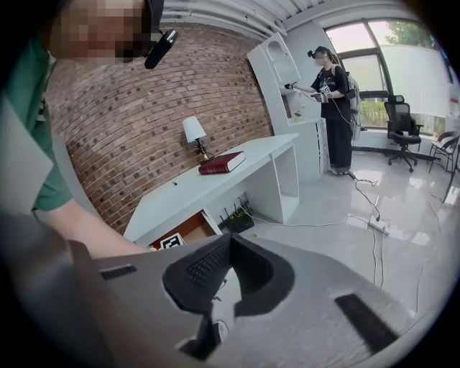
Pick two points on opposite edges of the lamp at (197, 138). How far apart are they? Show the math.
Real size ≈ 13.0 cm
Edges: (190, 142), (206, 135)
Size in pixels = √((206 − 190)² + (142 − 135)²) = 17 px
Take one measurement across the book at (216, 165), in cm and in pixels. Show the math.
Real size ≈ 25.3 cm
Edges: (198, 169), (245, 159)
Size in pixels = √((245 − 198)² + (169 − 159)²) = 48 px
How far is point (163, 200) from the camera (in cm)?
48.1
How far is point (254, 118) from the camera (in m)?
1.25
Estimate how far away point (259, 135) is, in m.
1.35
